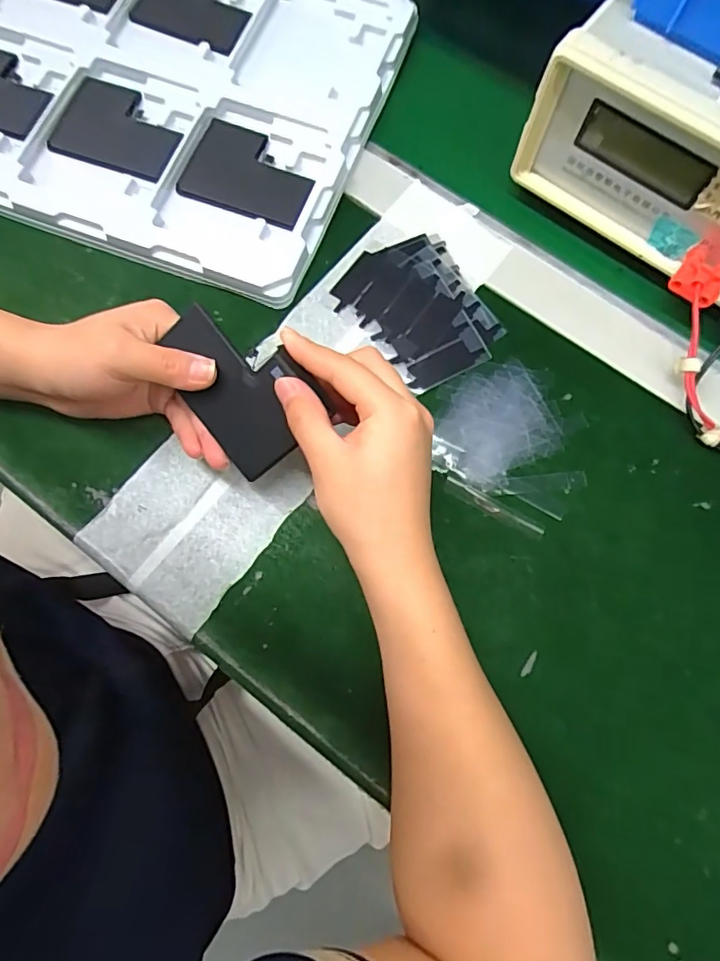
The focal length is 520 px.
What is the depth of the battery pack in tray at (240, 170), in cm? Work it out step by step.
Endpoints: (191, 155), (310, 193)
Actual size ≈ 8.9 cm
Apparent size = √((310 − 191)² + (193 − 155)²) = 125 px
Depth = focal length × actual size ÷ apparent size = 520 × 8.9 ÷ 125 = 37.0 cm
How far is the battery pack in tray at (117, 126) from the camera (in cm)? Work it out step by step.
Endpoints: (64, 110), (177, 146)
Actual size ≈ 8.6 cm
Apparent size = √((177 − 64)² + (146 − 110)²) = 119 px
Depth = focal length × actual size ÷ apparent size = 520 × 8.6 ÷ 119 = 37.6 cm
